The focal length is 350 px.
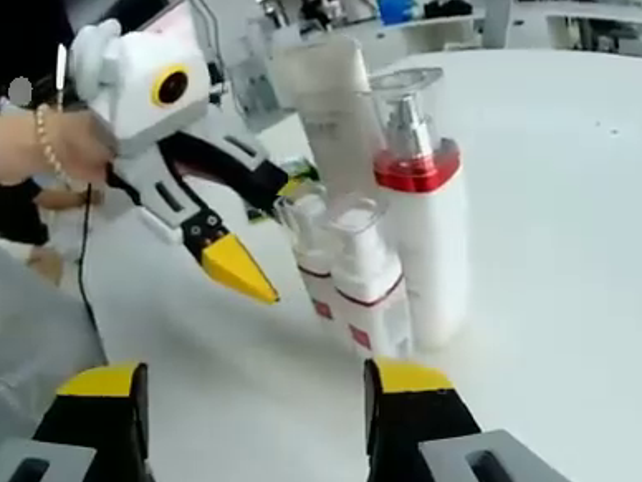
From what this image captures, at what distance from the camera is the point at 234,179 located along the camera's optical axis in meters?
0.226

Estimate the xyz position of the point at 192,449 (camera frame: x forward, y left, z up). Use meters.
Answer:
(0.197, 0.079, -0.144)

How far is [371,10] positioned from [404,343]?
477.4 centimetres

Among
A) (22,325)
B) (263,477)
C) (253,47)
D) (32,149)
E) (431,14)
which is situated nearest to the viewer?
(263,477)

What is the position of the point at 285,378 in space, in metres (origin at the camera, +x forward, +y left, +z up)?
(0.236, 0.022, -0.098)

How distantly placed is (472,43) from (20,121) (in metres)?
2.779

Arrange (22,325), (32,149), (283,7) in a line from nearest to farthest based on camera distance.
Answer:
(32,149), (22,325), (283,7)

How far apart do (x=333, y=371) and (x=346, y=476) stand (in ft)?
0.255

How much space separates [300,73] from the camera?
0.596ft

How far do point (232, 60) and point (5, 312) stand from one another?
4324mm

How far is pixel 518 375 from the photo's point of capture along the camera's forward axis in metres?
0.183

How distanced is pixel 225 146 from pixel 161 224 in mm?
72

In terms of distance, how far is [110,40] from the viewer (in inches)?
6.02

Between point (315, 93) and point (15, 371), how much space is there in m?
0.342

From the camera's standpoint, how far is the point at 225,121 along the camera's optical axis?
23.5 centimetres

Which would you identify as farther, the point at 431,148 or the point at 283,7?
the point at 283,7

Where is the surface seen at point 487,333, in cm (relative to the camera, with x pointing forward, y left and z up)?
(21.6, -11.6, -6.4)

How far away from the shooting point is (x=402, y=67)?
95.4 cm

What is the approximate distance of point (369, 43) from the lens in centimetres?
248.1

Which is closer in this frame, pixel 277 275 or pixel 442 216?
pixel 442 216

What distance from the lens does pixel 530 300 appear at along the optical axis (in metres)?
0.223

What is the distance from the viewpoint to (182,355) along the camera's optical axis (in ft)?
0.906

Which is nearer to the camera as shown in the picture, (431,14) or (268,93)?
(431,14)
